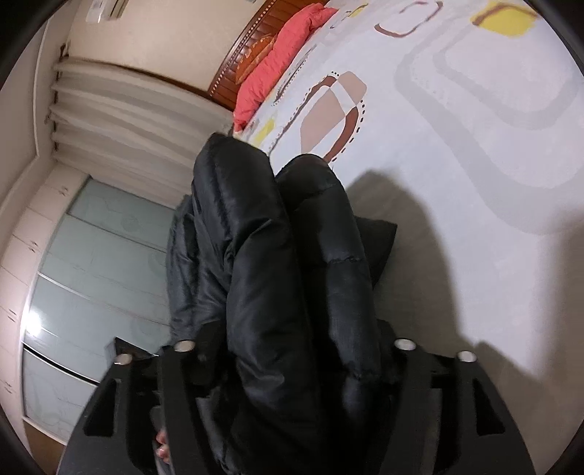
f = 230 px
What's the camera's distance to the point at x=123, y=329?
1476 millimeters
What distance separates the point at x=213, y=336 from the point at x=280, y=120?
521 millimeters
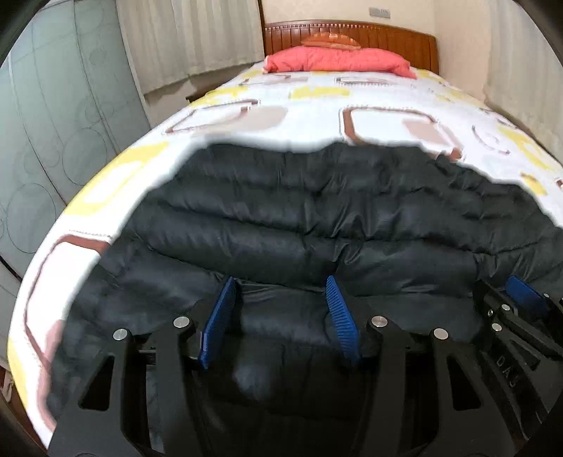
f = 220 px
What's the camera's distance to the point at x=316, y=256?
119 millimeters
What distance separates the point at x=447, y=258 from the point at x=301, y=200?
103 millimeters
